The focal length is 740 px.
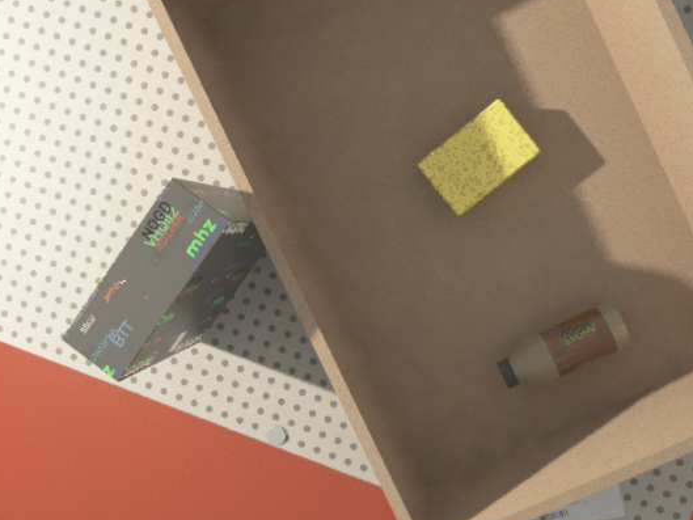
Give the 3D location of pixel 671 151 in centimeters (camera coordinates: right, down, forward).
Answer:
(32.5, -10.9, 72.9)

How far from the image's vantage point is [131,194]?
0.846 meters

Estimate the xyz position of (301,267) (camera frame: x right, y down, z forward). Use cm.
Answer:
(-4.3, 0.8, 70.8)

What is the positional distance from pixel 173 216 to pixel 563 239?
16.42 inches

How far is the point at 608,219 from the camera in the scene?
30.83 inches

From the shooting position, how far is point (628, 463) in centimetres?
63.1

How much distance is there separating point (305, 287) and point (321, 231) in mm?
149

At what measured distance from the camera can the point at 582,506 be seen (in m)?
0.801

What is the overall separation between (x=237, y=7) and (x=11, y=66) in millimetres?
271

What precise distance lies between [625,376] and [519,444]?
0.451 feet

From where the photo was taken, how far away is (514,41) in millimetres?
787

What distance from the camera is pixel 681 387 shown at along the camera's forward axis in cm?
74.6

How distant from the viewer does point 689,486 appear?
787 millimetres

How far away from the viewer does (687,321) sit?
778 mm

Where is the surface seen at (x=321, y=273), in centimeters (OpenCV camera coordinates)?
(-2.7, 1.4, 79.9)

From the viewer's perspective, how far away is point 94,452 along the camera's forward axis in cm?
166.1
